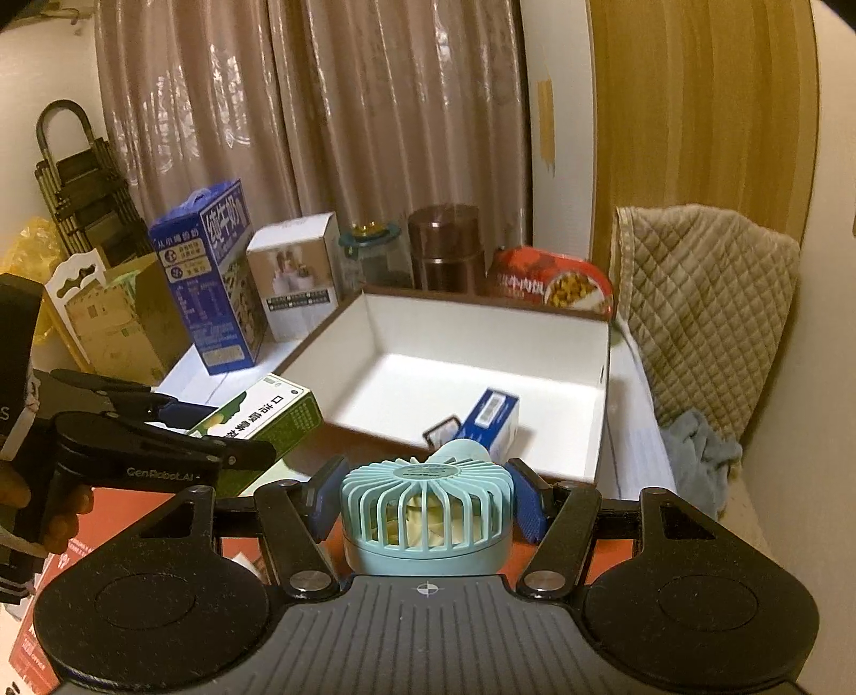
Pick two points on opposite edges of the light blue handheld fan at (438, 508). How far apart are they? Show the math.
Actual span ≈ 5.2 cm
Endpoints: (340, 511), (514, 506)
Apparent span = √((514 − 340)² + (511 − 506)²) = 174 px
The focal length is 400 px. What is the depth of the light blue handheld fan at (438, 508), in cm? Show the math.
Depth = focal length × actual span / apparent span = 400 × 5.2 / 174 = 12.0 cm
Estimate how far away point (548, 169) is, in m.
0.934
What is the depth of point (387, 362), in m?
0.598
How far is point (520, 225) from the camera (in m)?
1.404
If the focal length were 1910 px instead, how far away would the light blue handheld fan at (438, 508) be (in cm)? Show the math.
Depth = focal length × actual span / apparent span = 1910 × 5.2 / 174 = 57.1 cm
